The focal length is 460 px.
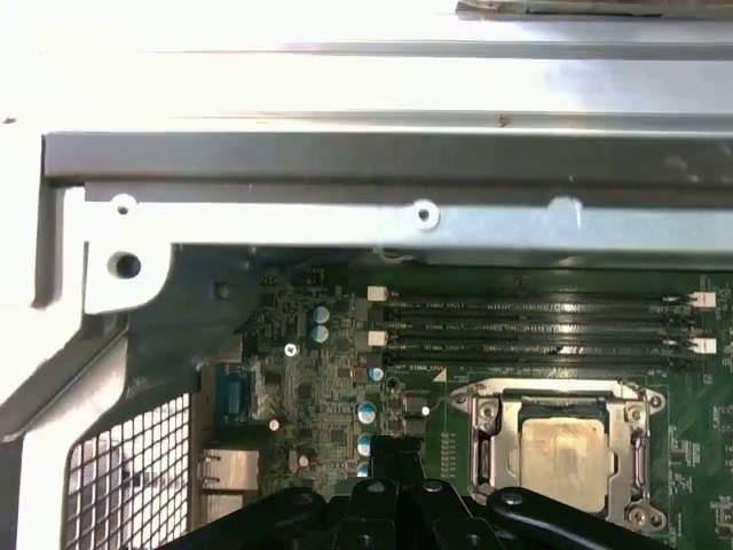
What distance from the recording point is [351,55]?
0.825 ft

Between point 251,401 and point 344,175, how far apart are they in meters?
0.173

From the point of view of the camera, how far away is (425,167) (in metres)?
0.073

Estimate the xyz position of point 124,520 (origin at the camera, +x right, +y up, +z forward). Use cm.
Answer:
(-7.3, -7.4, 13.8)

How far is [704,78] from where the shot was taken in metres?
0.248

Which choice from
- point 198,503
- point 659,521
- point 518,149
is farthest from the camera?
point 659,521

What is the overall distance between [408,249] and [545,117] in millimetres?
217

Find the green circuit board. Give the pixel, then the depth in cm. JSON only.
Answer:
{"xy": [322, 391], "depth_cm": 22.1}

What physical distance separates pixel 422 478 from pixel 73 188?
0.341ft

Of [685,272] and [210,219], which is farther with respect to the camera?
[685,272]

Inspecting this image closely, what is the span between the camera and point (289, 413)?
0.725 feet

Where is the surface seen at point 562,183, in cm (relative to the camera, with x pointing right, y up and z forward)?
(3.2, 1.5, 7.3)

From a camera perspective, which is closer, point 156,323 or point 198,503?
point 156,323

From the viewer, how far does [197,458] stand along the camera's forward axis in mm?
190

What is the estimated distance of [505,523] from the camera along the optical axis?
10.3 cm

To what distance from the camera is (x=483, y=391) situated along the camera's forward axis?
217 mm

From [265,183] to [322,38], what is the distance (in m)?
0.213

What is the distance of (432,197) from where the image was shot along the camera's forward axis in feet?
0.243
